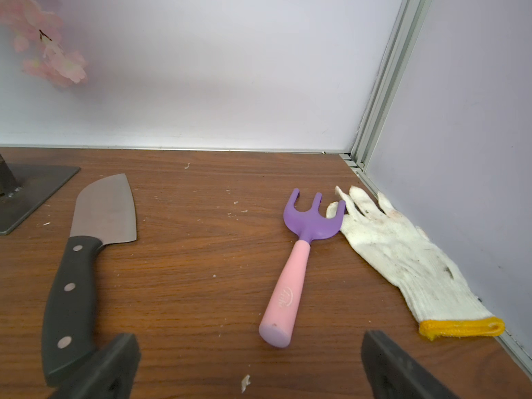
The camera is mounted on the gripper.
**Question:** How much more must the gripper move forward for its fingers to be level with the knife at (104, 213)?
**Answer:** 20.1 cm.

**Question:** How much more must the gripper move forward for its fingers to be level with the black handle at (67, 328)?
**Answer:** 5.2 cm.

**Question:** What side-to-side motion aligns the claw with the black handle at (67, 328)?
**Answer:** Left by 13.3 cm.

**Question:** Before grasping the knife at (104, 213), does the gripper need to go left?
**Answer:** Yes.

